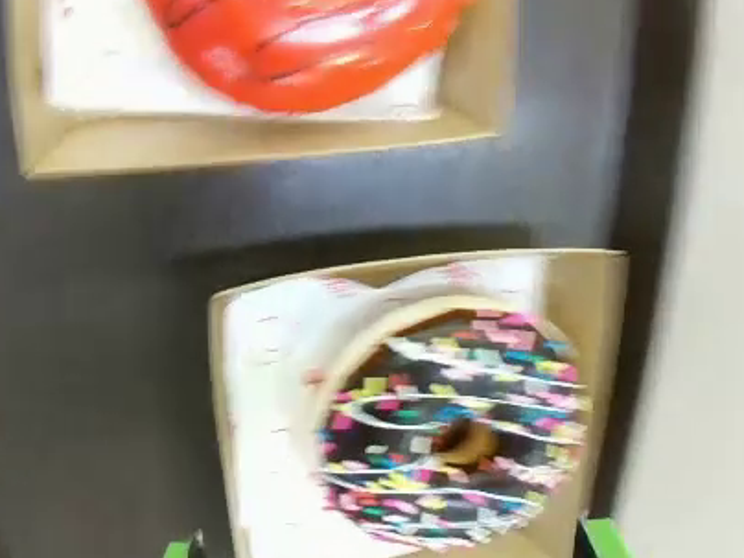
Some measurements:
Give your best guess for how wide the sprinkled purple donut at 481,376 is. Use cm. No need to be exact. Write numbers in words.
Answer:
Nine centimetres
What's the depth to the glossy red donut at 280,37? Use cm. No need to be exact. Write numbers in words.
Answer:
Sixteen centimetres
